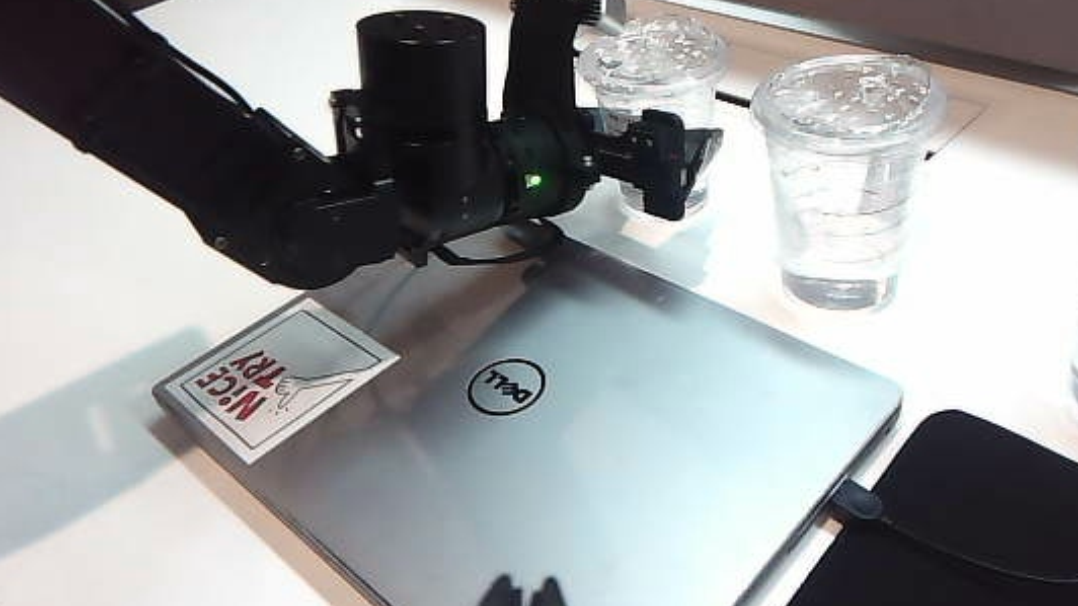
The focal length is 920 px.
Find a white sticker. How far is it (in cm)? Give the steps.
Pixel: (276, 377)
Opposite edges: (200, 427), (350, 323)
Apparent size = sqrt((350 - 200)^2 + (427 - 323)^2) = 183 px
Actual size: about 9.4 cm
Depth = focal length * actual size / apparent size = 920 * 9.4 / 183 = 47.3 cm
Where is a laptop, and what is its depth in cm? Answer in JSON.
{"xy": [568, 444], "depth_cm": 43.8}
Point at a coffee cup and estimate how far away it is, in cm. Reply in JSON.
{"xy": [651, 98], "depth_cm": 55.2}
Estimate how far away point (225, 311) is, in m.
0.58
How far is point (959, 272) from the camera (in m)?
0.54
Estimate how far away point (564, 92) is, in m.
0.51
